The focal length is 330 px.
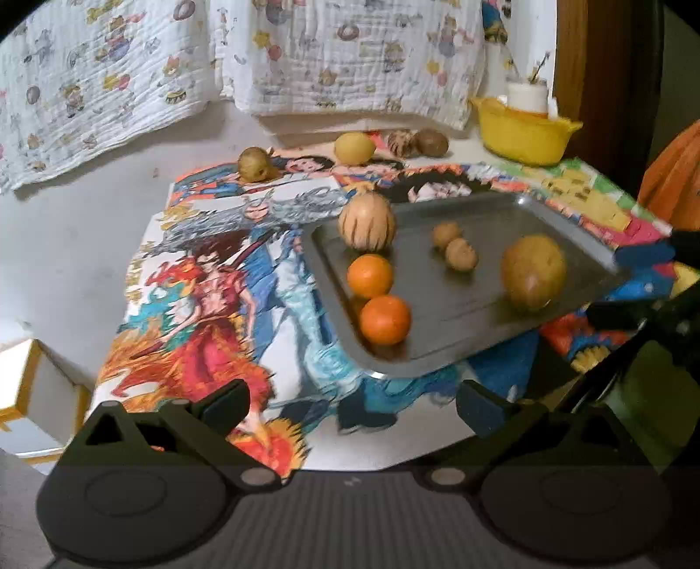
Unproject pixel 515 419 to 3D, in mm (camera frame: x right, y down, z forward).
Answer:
(49, 35, 85)

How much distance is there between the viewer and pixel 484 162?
47.9 centimetres

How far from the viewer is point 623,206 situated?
15.28 inches

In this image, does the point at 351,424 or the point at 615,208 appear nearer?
the point at 351,424

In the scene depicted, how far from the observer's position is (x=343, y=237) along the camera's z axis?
290mm

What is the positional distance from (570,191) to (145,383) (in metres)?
0.60

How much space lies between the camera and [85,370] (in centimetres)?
67.5

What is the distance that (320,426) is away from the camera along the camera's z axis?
172 millimetres

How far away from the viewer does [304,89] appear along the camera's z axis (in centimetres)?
42.3

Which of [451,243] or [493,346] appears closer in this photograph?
[493,346]

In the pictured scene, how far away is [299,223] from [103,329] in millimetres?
639

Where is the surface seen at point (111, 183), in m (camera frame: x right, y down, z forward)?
(-0.437, -0.216, 0.436)

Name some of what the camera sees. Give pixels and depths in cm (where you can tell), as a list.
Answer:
- large yellow-green fruit (533, 272): 19.5 cm
- metal tray (464, 315): 23.4 cm
- white box (40, 394)
- striped round fruit (366, 221): 27.3 cm
- yellow bowl (523, 131): 43.3 cm
- orange garment (674, 184)

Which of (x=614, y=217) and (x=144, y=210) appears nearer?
(x=614, y=217)

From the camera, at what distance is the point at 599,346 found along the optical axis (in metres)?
0.20

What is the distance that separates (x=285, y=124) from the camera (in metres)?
0.47

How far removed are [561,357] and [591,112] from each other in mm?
616

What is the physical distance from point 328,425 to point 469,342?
10.0cm
